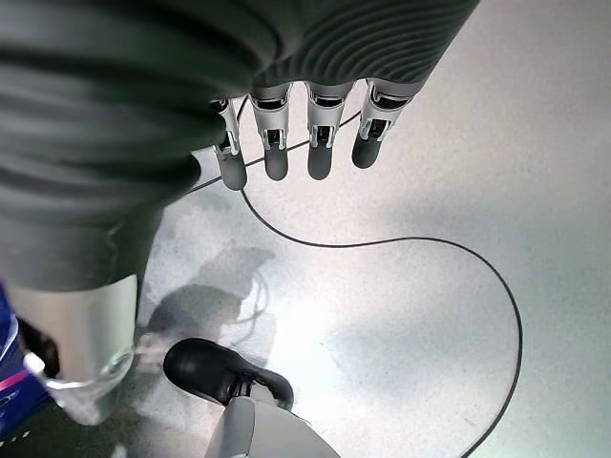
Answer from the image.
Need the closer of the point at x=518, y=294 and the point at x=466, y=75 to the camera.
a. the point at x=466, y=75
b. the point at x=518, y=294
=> b
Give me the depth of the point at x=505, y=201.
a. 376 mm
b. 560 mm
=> b
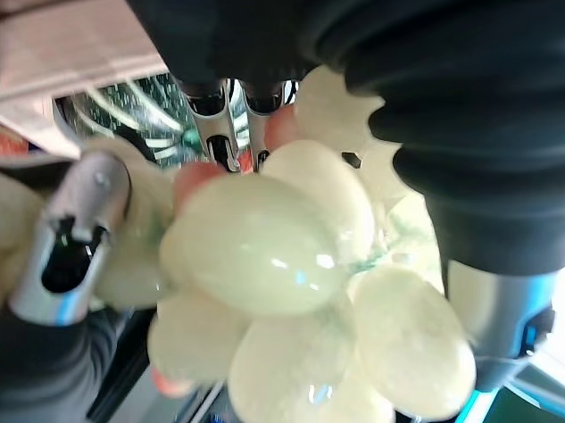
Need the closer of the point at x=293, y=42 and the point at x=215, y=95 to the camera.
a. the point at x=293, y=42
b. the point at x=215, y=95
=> a
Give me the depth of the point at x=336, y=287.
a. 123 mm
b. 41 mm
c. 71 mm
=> c
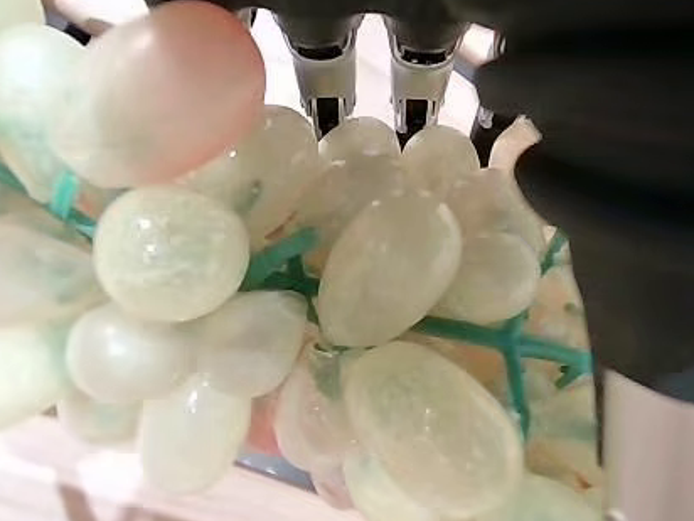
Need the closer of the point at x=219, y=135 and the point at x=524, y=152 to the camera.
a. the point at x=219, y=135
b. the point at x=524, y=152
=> b
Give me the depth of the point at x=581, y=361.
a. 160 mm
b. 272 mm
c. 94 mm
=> c
